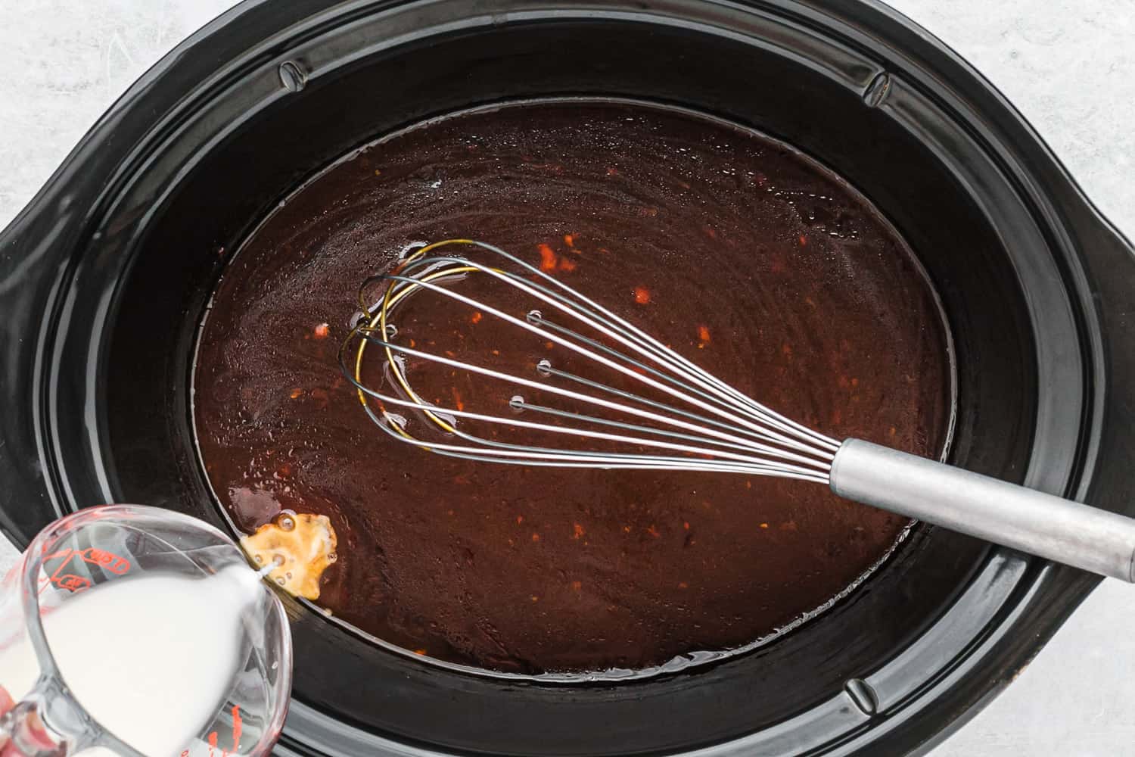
From the sauce at pixel (637, 256) to the point at (713, 312) it is 3 centimetres.
From the lens, the sauce at pixel (637, 256) is about 44 centimetres away.
The point at (538, 614) lies at roughly 44 centimetres from the camera.
Measured from the camera, the point at (153, 160) is 40 centimetres away.
